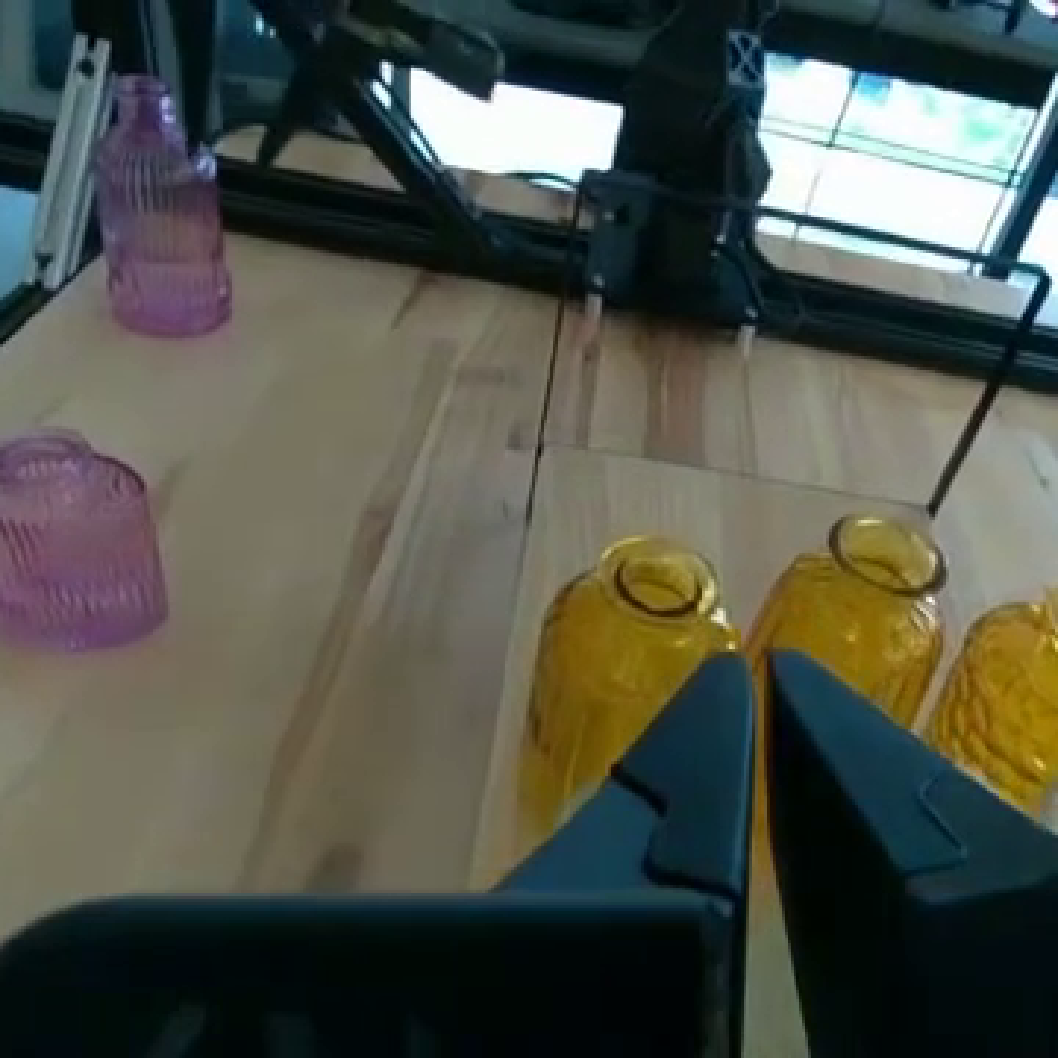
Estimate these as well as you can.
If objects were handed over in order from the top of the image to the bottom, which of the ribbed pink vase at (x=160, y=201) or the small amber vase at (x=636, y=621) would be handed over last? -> the small amber vase
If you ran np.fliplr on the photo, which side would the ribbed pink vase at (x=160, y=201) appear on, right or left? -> right
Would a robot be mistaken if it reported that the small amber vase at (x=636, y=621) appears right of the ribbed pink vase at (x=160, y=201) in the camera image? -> no
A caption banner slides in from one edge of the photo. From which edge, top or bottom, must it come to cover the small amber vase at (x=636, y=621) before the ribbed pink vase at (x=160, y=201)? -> bottom
